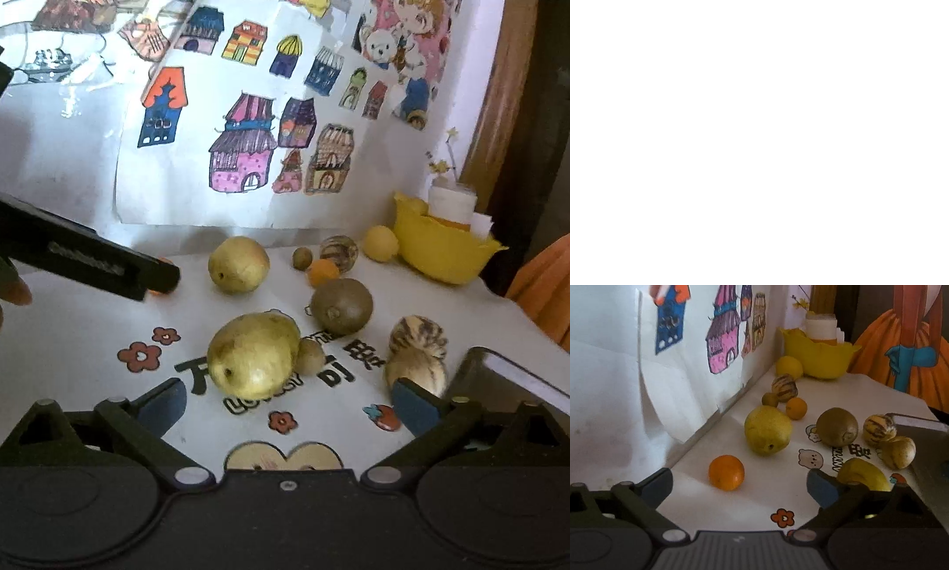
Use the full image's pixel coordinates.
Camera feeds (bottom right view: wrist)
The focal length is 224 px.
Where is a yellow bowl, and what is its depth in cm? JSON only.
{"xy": [821, 358], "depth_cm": 47.6}
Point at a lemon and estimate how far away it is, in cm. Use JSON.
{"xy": [788, 367], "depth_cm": 47.6}
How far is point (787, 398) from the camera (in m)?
0.379
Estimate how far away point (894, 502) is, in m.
0.070
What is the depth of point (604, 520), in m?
0.060
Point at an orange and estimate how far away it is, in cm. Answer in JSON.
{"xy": [726, 472], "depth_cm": 19.5}
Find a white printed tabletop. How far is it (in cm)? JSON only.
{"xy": [761, 503], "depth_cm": 19.5}
